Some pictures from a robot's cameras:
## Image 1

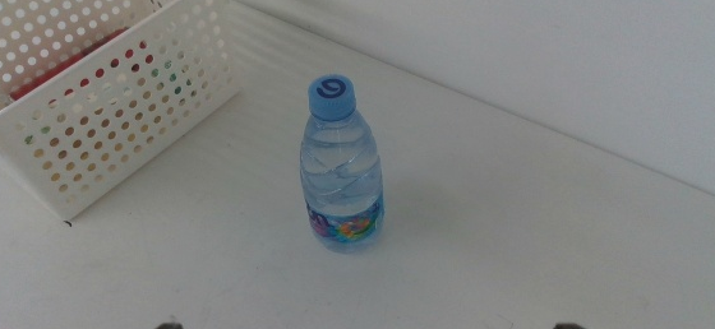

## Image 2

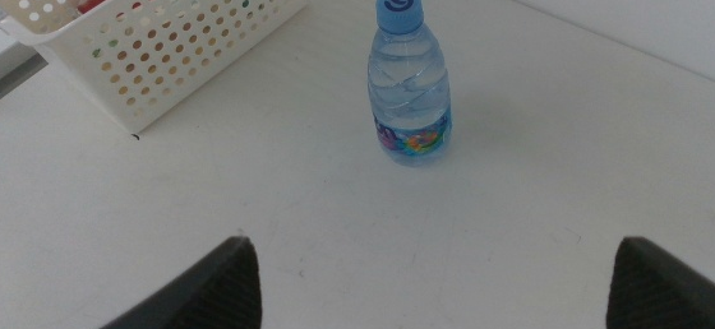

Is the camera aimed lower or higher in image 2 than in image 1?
lower
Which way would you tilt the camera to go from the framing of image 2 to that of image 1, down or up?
up
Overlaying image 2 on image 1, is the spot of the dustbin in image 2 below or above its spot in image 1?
above
